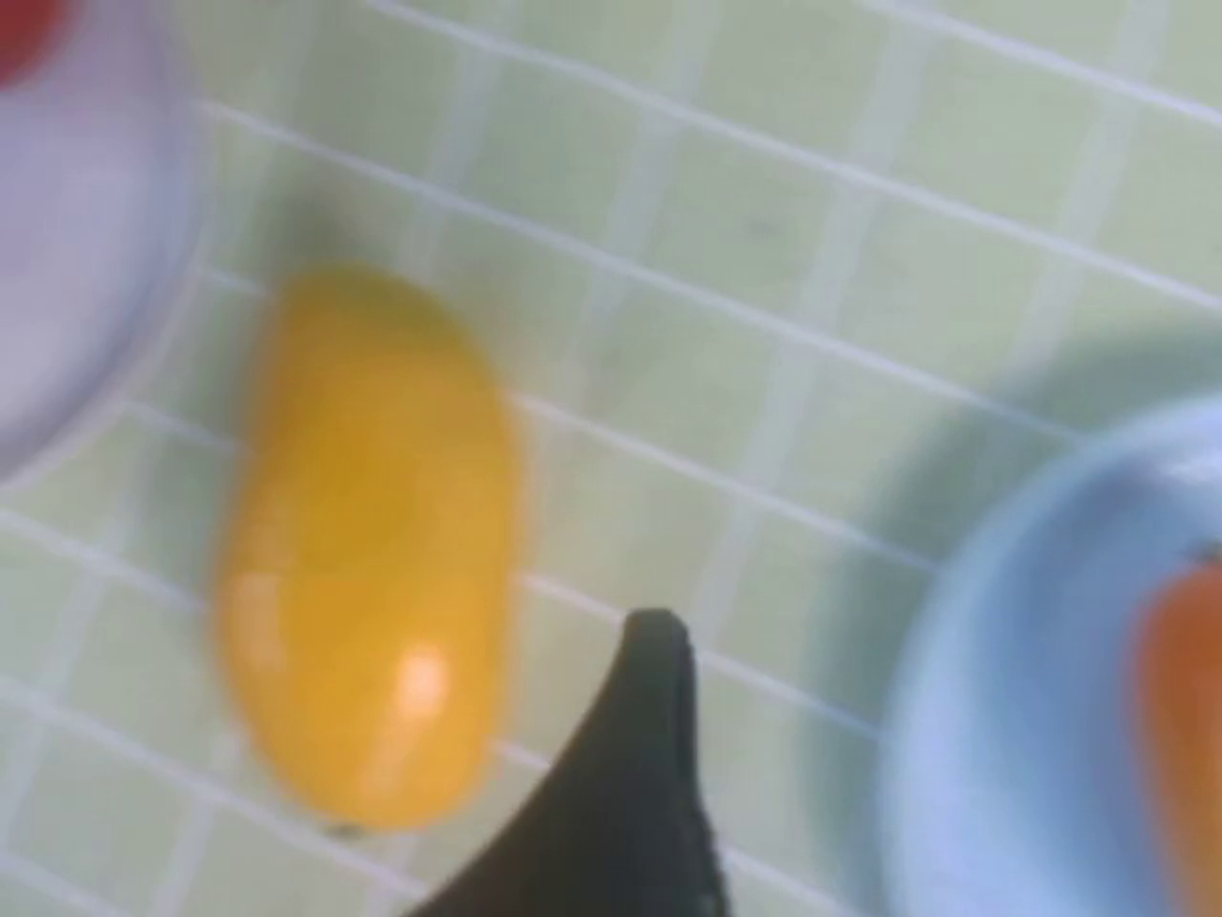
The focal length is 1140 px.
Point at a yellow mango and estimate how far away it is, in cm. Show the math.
Pixel: (371, 545)
Endpoints: (346, 821), (389, 277)
Size in pixels = sqrt((389 - 346)**2 + (821 - 277)**2) = 546 px
Actual size ~ 11.9 cm
Distance from the camera = focal length * actual size / size in pixels = 1140 * 11.9 / 546 = 24.8 cm
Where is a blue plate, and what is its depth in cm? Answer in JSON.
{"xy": [1016, 801], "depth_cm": 25.3}
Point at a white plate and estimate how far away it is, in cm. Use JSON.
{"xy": [100, 144], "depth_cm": 28.7}
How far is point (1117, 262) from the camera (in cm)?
26.3
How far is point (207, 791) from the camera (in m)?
0.277
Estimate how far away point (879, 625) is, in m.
0.263
